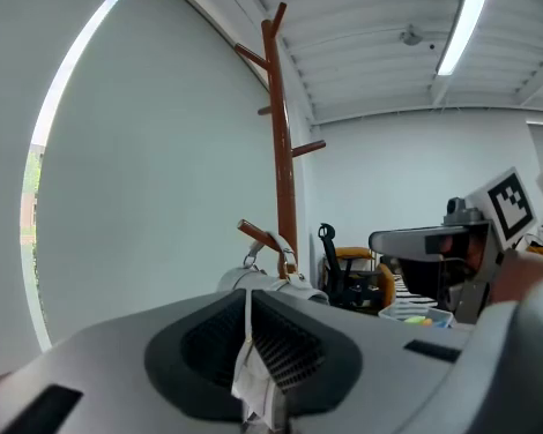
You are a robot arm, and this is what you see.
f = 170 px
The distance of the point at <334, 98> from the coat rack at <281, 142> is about 2.74 meters.
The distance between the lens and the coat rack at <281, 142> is 0.30 meters.
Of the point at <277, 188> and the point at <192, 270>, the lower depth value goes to the point at <277, 188>.
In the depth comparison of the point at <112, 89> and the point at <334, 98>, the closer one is the point at <112, 89>.
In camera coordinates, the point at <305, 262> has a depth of 1.80 meters.
